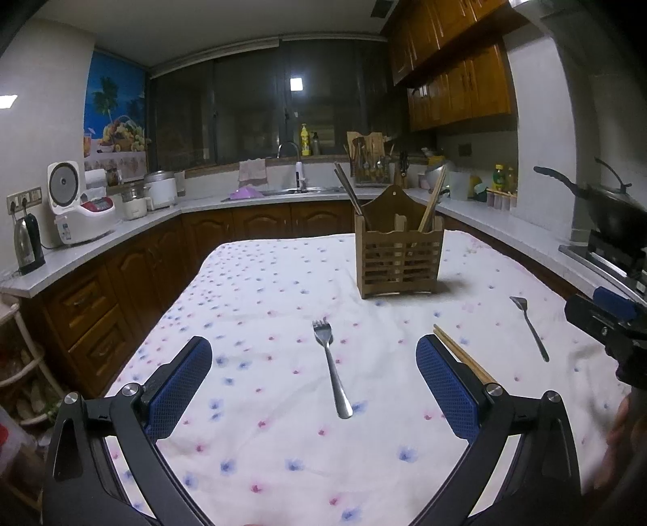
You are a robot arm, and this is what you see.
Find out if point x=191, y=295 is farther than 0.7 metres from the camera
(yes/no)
no
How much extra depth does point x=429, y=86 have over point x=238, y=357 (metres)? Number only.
0.960
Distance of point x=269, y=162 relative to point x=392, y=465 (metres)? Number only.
1.947
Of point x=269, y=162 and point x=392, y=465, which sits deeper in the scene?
point x=269, y=162
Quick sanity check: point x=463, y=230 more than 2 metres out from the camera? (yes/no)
no
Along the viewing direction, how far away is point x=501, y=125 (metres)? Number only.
0.867
